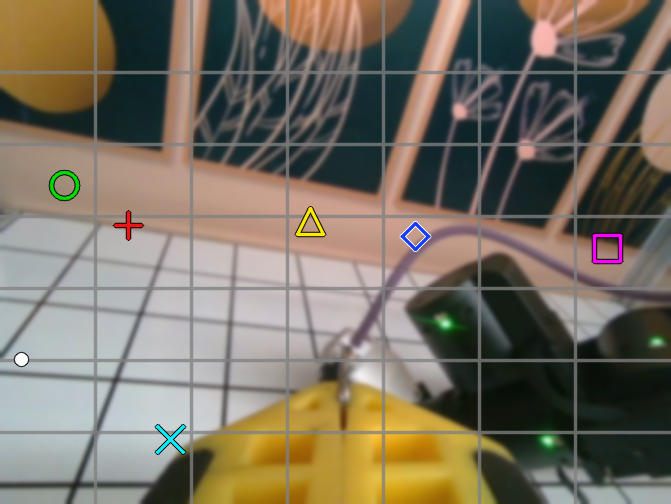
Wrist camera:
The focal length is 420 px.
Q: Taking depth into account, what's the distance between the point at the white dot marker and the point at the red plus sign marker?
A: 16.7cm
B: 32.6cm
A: B
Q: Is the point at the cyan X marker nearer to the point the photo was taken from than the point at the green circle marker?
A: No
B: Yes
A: B
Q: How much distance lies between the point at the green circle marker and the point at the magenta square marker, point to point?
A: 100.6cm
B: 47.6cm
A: A
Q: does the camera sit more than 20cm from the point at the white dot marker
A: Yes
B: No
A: A
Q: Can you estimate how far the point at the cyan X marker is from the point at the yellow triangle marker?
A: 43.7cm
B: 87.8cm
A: A
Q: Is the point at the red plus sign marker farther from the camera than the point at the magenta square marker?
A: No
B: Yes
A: A
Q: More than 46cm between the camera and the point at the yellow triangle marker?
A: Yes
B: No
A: A
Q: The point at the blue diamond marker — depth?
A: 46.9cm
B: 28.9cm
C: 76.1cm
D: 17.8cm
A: C
